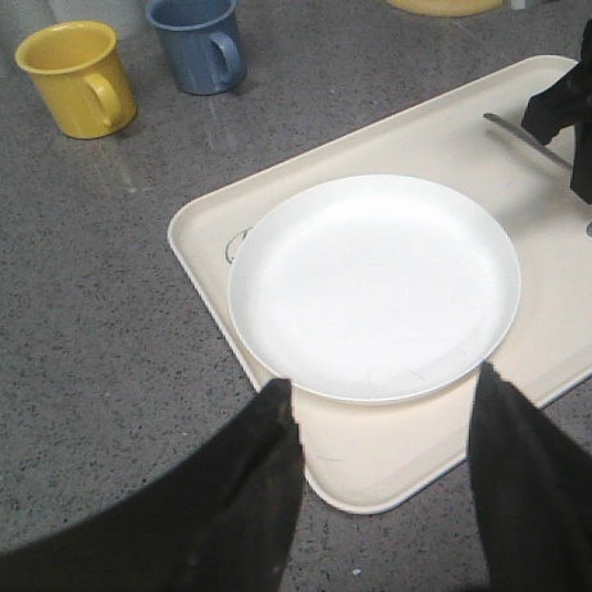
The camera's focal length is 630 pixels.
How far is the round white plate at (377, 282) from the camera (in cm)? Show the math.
Physical size ≈ 18.1 cm
Opposite edges: (230, 288), (519, 288)
Size in pixels = 519 - 230 = 289 px
Depth = focal length × physical size / size in pixels = 630 × 18.1 / 289 = 39.5 cm
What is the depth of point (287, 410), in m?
0.11
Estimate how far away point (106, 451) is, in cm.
34.8
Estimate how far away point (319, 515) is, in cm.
32.1
